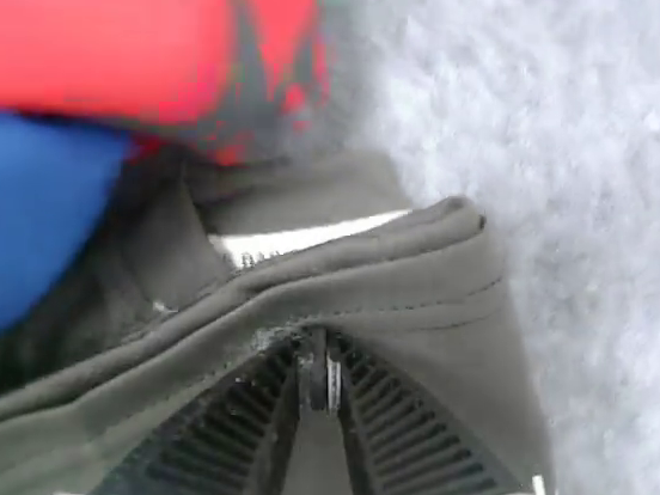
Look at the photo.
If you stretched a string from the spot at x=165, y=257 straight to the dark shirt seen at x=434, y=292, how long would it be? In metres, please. ~0.064 m
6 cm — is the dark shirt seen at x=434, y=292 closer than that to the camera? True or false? false
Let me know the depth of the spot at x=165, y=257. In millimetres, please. Approximately 124 mm.
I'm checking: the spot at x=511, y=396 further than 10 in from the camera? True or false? false
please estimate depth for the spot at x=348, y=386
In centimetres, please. It's roughly 11.0 cm from the lens.
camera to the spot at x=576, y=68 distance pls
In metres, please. Depth: 0.141 m.
